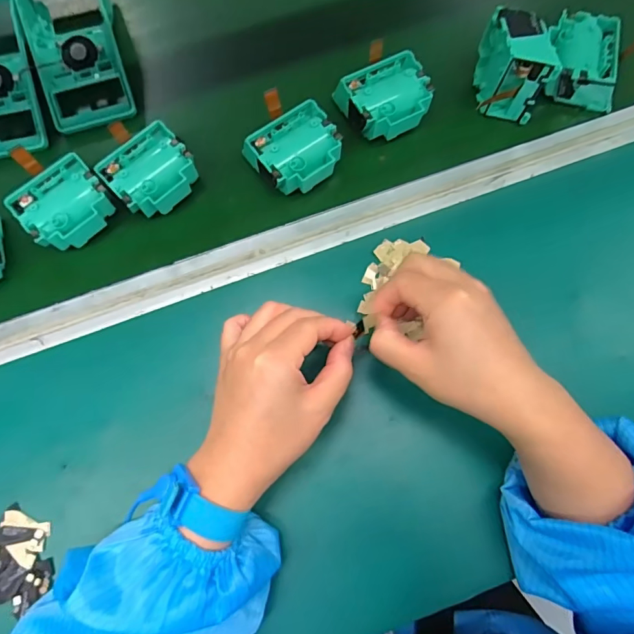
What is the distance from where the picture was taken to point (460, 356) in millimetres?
272

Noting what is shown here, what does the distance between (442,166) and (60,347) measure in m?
0.387

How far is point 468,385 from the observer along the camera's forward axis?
272 millimetres

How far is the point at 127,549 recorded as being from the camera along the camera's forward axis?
0.269 meters

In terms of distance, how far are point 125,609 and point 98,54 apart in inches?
19.17

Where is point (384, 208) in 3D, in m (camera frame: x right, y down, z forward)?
(0.064, -0.102, 0.413)

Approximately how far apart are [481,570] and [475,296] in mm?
256

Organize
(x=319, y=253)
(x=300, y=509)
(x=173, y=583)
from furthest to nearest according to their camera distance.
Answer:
(x=319, y=253), (x=300, y=509), (x=173, y=583)

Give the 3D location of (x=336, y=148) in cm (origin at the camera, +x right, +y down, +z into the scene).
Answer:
(1.7, -15.0, 39.2)

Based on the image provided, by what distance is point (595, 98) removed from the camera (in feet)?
1.383

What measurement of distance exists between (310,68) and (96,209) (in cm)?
29.8

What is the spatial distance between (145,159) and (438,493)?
390 millimetres

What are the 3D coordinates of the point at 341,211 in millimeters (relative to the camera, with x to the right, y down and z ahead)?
(23, -98, 409)

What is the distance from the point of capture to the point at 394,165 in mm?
430

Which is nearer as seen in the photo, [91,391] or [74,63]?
[91,391]

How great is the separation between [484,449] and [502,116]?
0.318m

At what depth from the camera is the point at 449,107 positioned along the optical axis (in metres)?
0.443

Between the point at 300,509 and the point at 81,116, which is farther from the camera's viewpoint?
the point at 81,116

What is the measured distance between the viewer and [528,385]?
27.9 cm

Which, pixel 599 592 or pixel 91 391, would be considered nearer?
pixel 599 592

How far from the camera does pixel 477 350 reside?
269 mm

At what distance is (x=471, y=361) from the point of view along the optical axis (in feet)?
0.885

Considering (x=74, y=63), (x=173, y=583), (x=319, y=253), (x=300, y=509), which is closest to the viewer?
(x=173, y=583)
